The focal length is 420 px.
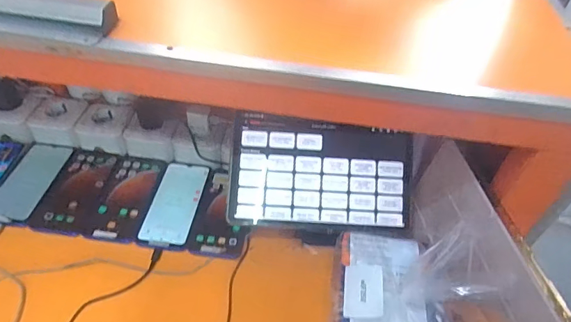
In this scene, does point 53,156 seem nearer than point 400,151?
No

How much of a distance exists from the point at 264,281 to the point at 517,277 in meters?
0.299

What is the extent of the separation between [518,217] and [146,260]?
1.534ft

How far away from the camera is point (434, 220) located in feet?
1.763

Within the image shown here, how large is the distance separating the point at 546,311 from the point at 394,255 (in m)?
0.148

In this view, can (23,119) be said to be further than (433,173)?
Yes

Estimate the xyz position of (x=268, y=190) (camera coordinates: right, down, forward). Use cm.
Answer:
(-2.4, 4.1, 57.6)

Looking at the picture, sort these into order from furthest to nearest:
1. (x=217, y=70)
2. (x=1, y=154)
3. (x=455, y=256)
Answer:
(x=217, y=70) > (x=1, y=154) > (x=455, y=256)

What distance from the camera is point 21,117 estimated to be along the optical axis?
0.702m

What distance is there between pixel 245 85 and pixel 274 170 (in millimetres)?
367

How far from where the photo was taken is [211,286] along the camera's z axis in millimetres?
553

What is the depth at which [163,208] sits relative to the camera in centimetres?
62.4

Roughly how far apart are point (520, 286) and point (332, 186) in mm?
255

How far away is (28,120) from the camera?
69.8 centimetres

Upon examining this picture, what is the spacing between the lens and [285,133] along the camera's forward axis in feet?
1.923

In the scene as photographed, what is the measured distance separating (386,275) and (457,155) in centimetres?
18.1

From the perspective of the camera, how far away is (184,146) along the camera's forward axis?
2.269ft

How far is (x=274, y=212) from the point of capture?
57.1cm

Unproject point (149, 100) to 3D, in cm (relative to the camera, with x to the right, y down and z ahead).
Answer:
(-22.5, -10.1, 68.7)

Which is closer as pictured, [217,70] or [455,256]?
[455,256]

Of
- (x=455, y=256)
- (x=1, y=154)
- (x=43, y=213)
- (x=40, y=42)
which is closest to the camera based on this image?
(x=40, y=42)

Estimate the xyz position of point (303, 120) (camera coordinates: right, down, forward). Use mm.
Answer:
(26, -57, 587)

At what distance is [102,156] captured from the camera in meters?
0.694
